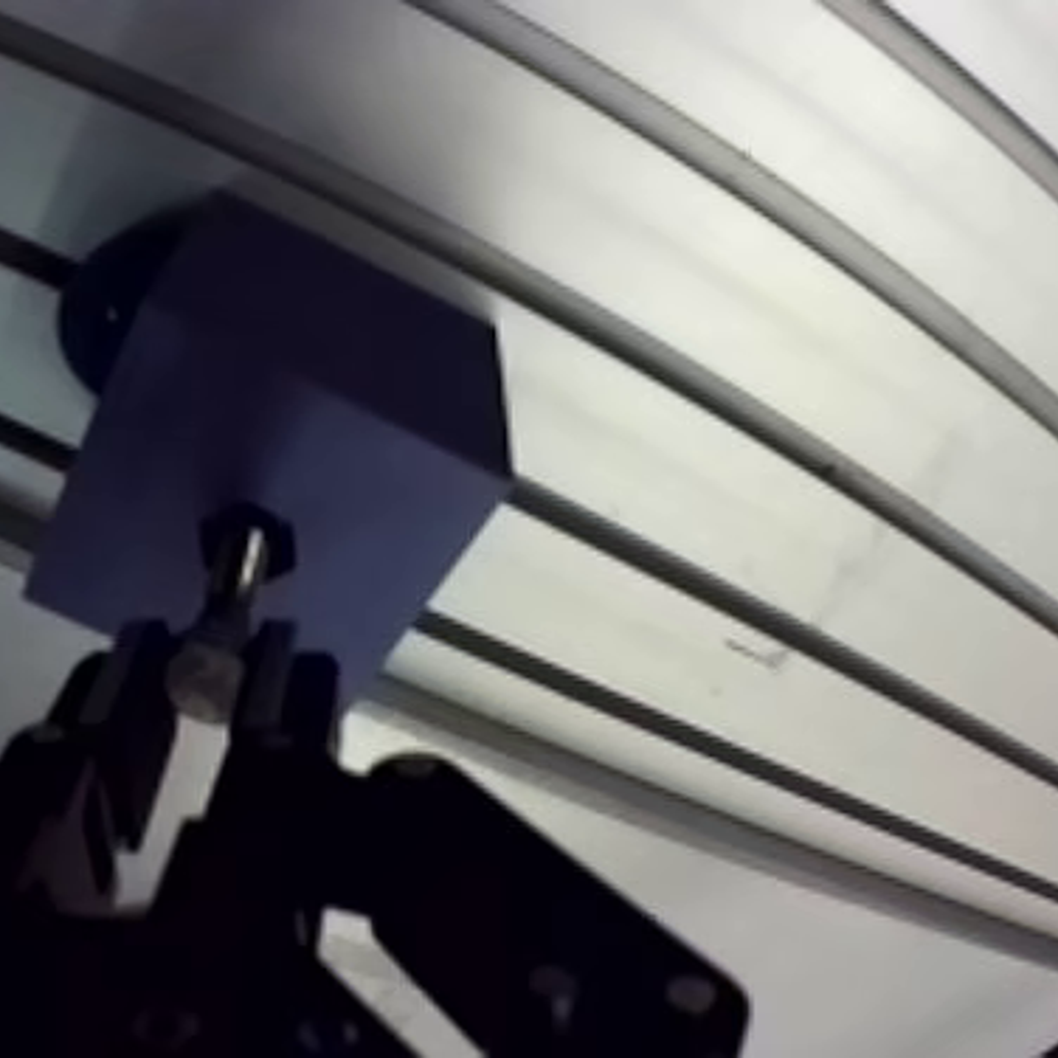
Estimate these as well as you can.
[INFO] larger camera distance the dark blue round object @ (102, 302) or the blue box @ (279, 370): the dark blue round object
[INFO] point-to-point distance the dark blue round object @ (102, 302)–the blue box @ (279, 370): 7.6 cm
